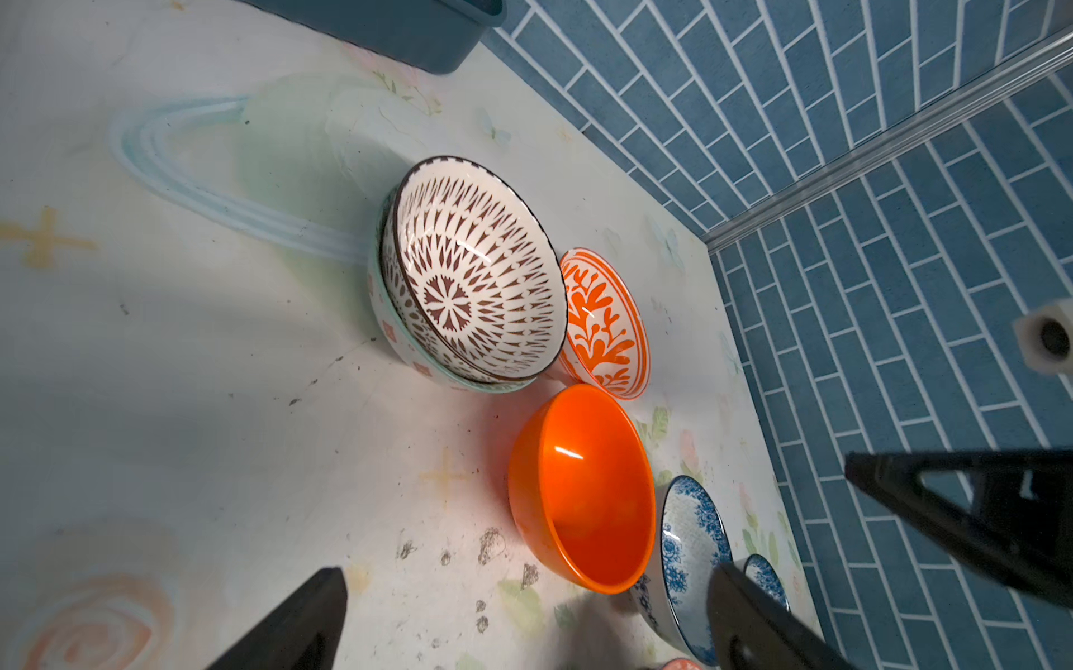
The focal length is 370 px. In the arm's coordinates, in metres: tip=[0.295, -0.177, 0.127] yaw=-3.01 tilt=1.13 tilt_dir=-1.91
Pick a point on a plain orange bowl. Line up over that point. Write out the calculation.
Plain orange bowl: pixel (579, 478)
Spot straight below the gripper: (346, 567)
Error right in the image ≈ 0.143 m
Error up in the image ≈ 0.050 m
Image right, in the arm's axes = (cos(yaw), sin(yaw)) = (cos(-3.01), sin(-3.01)) = (-0.991, -0.131)
Image up, in the arm's axes = (-sin(yaw), cos(yaw)) = (0.131, -0.991)
Move = error right * image right + error up * image up = 0.143 * (-0.991, -0.131) + 0.050 * (0.131, -0.991) = (-0.135, -0.068) m
Goal = tip + move = (0.295, -0.177) + (-0.135, -0.068) = (0.160, -0.245) m
Distance to move = sqrt((-0.135)^2 + (-0.068)^2) = 0.151 m
Lined up to begin with (within 0.02 m)? 0.151 >= 0.02, so no
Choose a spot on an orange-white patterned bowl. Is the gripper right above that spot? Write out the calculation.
Orange-white patterned bowl: pixel (605, 347)
Spot straight below the gripper: (346, 567)
Error right in the image ≈ 0.162 m
Error up in the image ≈ 0.146 m
Image right, in the arm's axes = (cos(yaw), sin(yaw)) = (cos(-3.01), sin(-3.01)) = (-0.991, -0.131)
Image up, in the arm's axes = (-sin(yaw), cos(yaw)) = (0.131, -0.991)
Move = error right * image right + error up * image up = 0.162 * (-0.991, -0.131) + 0.146 * (0.131, -0.991) = (-0.141, -0.166) m
Goal = tip + move = (0.295, -0.177) + (-0.141, -0.166) = (0.154, -0.343) m
Distance to move = sqrt((-0.141)^2 + (-0.166)^2) = 0.218 m
Lined up (within 0.02 m)? 0.218 >= 0.02, so no
